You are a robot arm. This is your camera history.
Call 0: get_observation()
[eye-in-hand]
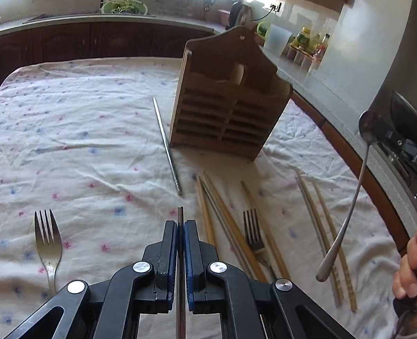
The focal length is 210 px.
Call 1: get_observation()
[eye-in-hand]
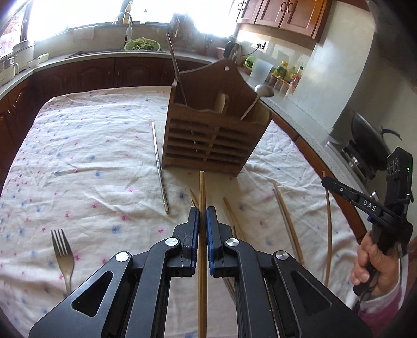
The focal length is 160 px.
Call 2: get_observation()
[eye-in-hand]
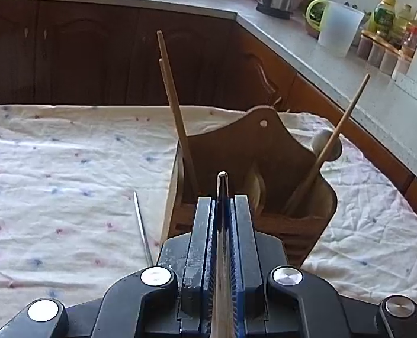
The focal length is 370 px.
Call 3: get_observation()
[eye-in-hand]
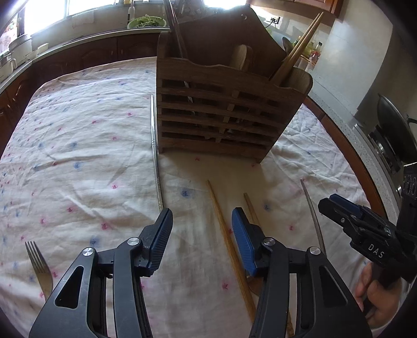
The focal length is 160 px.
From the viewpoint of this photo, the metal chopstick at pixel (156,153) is 18.8 cm away.
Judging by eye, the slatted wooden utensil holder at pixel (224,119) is 15.8 cm from the camera.
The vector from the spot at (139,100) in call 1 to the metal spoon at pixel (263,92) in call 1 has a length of 33.1 cm.
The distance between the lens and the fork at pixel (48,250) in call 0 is 15.1 cm.
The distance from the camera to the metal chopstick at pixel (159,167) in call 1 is 26.0 cm.
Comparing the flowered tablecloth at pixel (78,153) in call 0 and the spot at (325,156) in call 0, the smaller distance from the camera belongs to the flowered tablecloth at pixel (78,153) in call 0.
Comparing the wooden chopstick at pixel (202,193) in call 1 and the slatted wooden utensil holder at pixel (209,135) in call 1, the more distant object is the slatted wooden utensil holder.
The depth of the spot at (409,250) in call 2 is 48.1 cm.
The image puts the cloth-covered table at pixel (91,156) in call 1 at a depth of 23.8 cm.
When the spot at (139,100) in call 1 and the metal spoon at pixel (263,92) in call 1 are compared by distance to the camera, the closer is the metal spoon at pixel (263,92) in call 1.
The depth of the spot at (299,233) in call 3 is 16.4 cm.
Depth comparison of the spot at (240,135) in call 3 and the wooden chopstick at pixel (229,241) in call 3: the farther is the spot at (240,135) in call 3.
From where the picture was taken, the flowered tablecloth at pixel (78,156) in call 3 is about 16.5 cm away.
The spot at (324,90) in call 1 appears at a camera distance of 59.7 cm.
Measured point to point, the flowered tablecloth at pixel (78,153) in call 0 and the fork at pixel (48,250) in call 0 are 13.8 cm apart.
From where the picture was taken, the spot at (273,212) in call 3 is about 17.6 cm away.
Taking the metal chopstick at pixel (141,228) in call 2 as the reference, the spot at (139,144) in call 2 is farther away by 12.7 cm.
